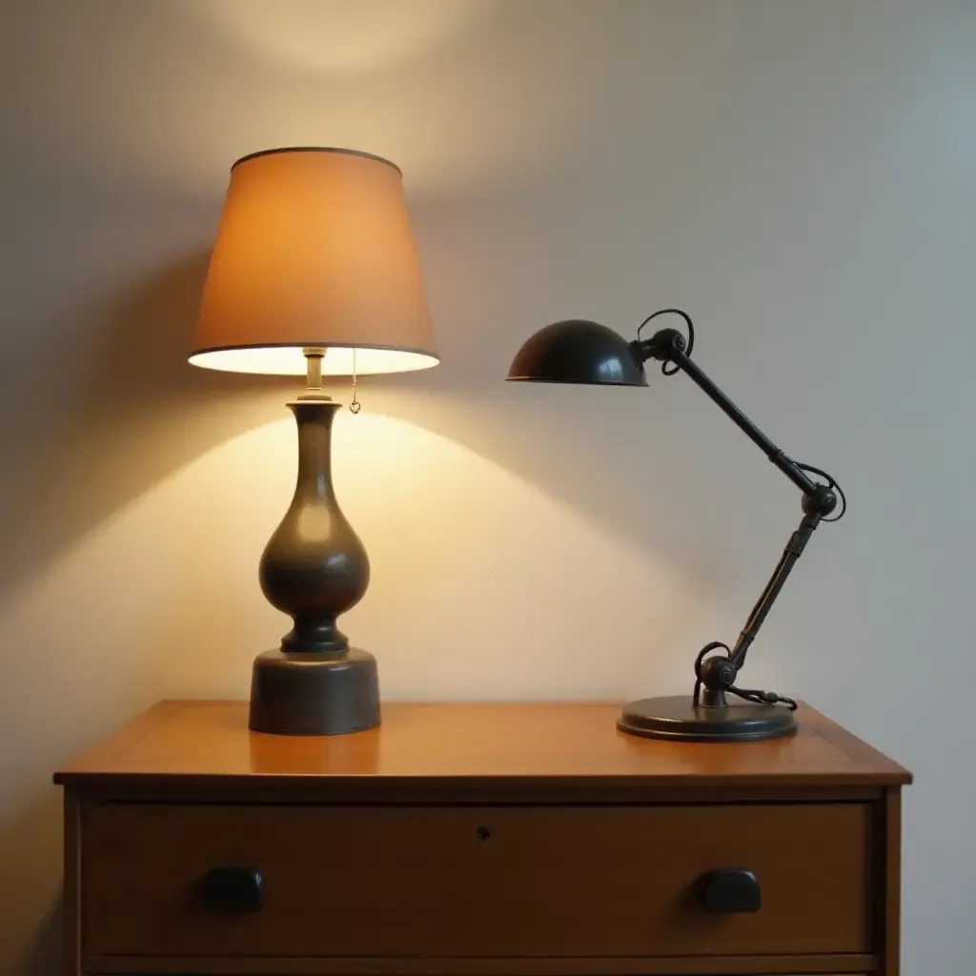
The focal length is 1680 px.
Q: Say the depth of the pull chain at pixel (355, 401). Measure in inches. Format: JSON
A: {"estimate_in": 73.9}
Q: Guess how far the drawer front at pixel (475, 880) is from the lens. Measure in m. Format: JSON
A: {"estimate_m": 1.554}
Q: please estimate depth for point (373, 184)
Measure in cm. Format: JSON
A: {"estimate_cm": 168.1}
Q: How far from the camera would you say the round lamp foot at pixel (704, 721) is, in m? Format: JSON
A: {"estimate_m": 1.677}
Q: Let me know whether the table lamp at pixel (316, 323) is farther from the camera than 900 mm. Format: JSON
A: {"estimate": true}
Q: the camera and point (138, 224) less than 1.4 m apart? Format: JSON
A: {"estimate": false}
